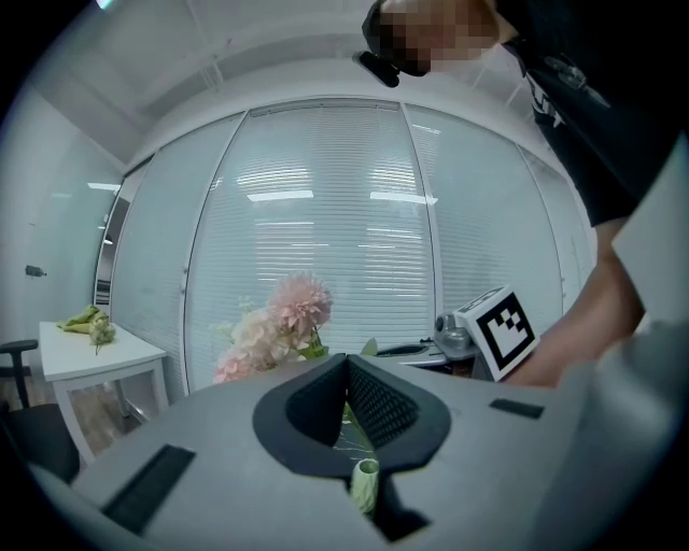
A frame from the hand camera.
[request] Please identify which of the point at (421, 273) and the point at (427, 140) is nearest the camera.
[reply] The point at (421, 273)
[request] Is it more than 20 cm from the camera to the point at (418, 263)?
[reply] Yes
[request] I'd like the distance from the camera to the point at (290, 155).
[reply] 71.5 cm
